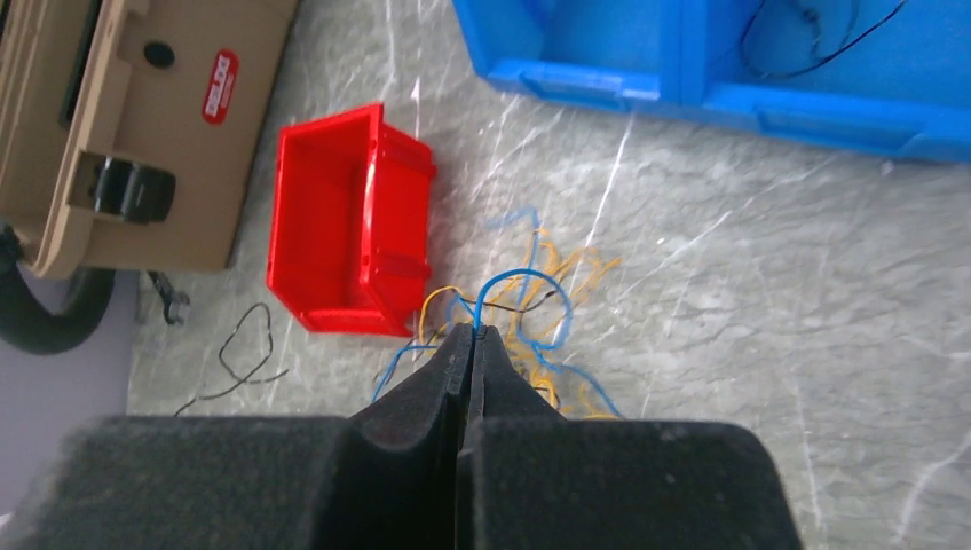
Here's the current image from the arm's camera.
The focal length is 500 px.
### Is the red bin at (341, 258) too wide relative to a 25 cm gripper opening? True or false?
False.

### On screen, must the blue bin at (625, 56) move down or up to reach the red bin at (341, 258)?
Down.

### Keeping the blue bin at (625, 56) where it is, which way must the red bin at (341, 258) be moved to reach it, right or left?
Right.

